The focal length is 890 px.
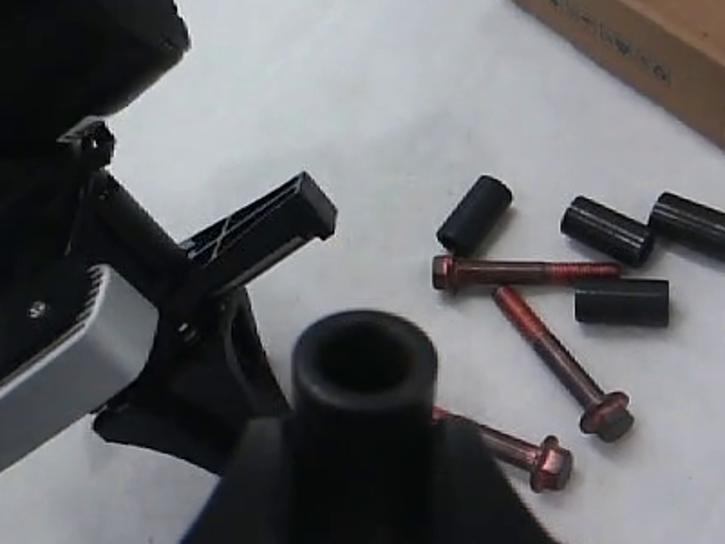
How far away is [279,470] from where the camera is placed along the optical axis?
0.335ft

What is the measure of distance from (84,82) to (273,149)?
0.23 meters

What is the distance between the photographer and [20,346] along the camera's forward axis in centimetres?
22.2

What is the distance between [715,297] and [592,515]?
97mm

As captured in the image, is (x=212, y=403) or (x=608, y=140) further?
(x=608, y=140)

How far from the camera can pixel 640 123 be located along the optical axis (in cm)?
39.6

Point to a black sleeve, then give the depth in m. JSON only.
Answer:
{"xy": [364, 443], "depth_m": 0.101}

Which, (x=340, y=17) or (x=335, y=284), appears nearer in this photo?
(x=335, y=284)

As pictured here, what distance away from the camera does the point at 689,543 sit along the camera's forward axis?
0.31 meters

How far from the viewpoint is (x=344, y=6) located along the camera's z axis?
484mm

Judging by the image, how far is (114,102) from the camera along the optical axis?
0.23 meters

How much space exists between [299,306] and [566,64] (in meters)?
0.17

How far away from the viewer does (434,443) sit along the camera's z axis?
0.11 meters

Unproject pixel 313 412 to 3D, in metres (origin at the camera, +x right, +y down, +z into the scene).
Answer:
(-0.006, 0.016, 0.102)

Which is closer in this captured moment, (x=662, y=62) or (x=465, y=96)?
(x=662, y=62)

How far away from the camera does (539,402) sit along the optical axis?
350 millimetres

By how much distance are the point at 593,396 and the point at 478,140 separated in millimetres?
138

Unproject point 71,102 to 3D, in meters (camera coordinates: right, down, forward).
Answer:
(-0.076, -0.044, 0.230)
